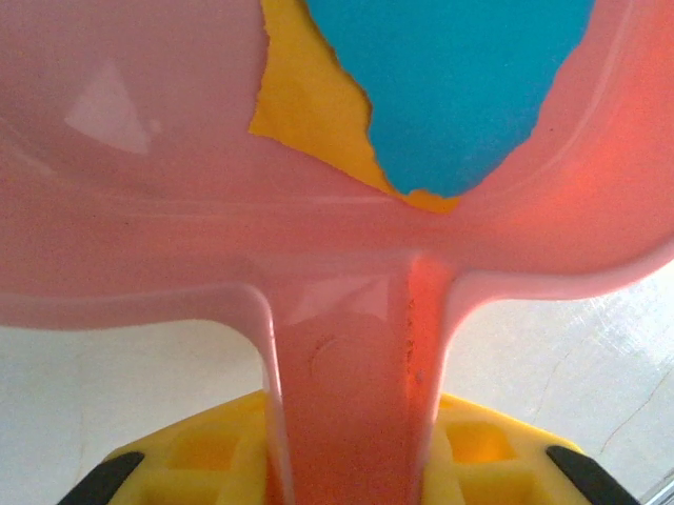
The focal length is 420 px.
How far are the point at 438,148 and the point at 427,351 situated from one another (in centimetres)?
4.4

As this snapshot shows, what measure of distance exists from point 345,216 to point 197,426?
46 millimetres

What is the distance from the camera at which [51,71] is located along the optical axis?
0.07 metres

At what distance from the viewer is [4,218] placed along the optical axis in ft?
0.21

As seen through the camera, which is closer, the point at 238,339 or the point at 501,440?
the point at 501,440

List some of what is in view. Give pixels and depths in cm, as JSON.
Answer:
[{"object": "dustpan", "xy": [159, 233], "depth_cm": 7.3}]

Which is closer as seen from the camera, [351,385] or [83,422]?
[351,385]

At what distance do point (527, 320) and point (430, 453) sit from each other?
7.7 cm

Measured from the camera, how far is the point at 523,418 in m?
0.15

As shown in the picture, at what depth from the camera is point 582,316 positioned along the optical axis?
13.4 cm

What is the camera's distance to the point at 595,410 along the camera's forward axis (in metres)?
0.17

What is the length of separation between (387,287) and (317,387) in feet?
0.06

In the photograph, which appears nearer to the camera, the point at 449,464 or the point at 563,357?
the point at 449,464

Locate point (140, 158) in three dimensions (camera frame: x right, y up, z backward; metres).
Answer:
(-0.037, 0.017, -0.077)

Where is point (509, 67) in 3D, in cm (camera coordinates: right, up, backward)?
(3.4, 3.6, -8.1)

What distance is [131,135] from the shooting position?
75 millimetres

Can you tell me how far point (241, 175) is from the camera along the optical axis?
81 millimetres

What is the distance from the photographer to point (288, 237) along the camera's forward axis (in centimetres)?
7.4
